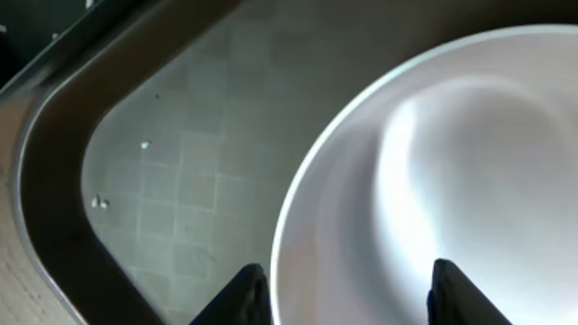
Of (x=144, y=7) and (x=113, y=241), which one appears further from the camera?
(x=113, y=241)

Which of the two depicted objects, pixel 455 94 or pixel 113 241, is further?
pixel 113 241

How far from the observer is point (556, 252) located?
0.16m

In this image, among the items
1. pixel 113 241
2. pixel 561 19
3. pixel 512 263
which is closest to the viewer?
pixel 561 19

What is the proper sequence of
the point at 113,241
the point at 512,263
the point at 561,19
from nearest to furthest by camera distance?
1. the point at 561,19
2. the point at 512,263
3. the point at 113,241

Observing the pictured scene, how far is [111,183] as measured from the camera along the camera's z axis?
0.18 meters

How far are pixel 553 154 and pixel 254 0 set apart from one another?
10.2cm

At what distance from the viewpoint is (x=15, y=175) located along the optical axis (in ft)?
0.55

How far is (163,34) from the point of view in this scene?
0.510 ft

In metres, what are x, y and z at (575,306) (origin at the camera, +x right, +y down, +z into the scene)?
(0.090, 0.045, 0.157)

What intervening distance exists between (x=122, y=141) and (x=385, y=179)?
8.6cm

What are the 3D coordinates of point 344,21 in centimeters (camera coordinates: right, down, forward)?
(1.7, -4.2, 15.1)

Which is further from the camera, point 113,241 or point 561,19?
point 113,241

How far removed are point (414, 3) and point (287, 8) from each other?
3.8cm

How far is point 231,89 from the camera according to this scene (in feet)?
0.53

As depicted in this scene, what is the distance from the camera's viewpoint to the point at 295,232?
13.0 centimetres

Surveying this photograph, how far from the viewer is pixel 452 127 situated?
0.15m

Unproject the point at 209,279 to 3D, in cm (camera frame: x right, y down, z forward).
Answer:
(-2.6, 3.9, 18.0)

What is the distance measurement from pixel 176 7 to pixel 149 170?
0.181 ft

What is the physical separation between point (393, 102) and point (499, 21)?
0.04 meters

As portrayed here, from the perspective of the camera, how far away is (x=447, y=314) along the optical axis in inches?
3.03

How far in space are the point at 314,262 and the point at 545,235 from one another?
0.240 ft

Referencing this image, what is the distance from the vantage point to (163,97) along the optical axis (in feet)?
0.55
